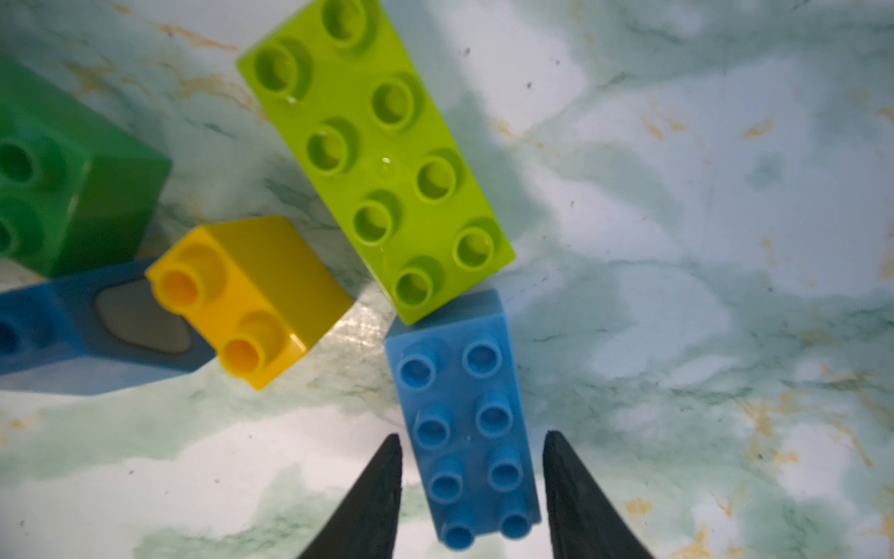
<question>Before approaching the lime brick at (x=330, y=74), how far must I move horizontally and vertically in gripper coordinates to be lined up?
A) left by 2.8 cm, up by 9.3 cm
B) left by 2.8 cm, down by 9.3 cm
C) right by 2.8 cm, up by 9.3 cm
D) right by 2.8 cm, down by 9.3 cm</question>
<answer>A</answer>
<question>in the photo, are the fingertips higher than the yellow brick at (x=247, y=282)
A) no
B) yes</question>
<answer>A</answer>
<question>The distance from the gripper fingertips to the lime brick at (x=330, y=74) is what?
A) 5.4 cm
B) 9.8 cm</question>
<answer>B</answer>
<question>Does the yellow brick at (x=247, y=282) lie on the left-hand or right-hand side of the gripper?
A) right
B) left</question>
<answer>B</answer>
